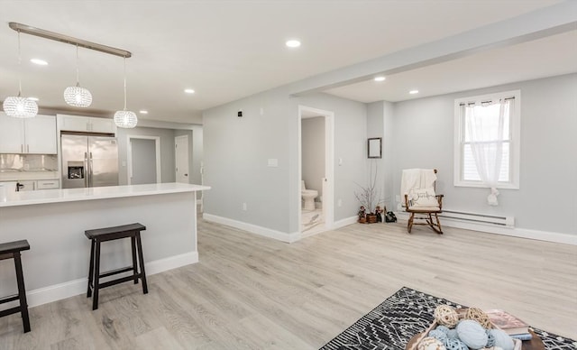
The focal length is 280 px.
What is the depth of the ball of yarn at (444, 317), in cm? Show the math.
Edges: (433, 316), (458, 316)
True span ≈ 12.2 cm
Span in pixels = 458 - 433 = 25 px
Depth = focal length * true span / span in pixels = 280 * 12.2 / 25 = 136.6 cm
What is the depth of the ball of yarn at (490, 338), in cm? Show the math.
Edges: (490, 329), (490, 346)
True span ≈ 7.4 cm
Span in pixels = 346 - 329 = 17 px
Depth = focal length * true span / span in pixels = 280 * 7.4 / 17 = 121.9 cm
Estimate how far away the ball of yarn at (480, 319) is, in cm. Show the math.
Edges: (466, 310), (492, 324)
True span ≈ 13.8 cm
Span in pixels = sqrt((492 - 466)^2 + (324 - 310)^2) = 30 px
Depth = focal length * true span / span in pixels = 280 * 13.8 / 30 = 128.8 cm
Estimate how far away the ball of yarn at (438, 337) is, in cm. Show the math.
Edges: (430, 331), (447, 341)
True span ≈ 8.7 cm
Span in pixels = sqrt((447 - 430)^2 + (341 - 331)^2) = 20 px
Depth = focal length * true span / span in pixels = 280 * 8.7 / 20 = 121.8 cm
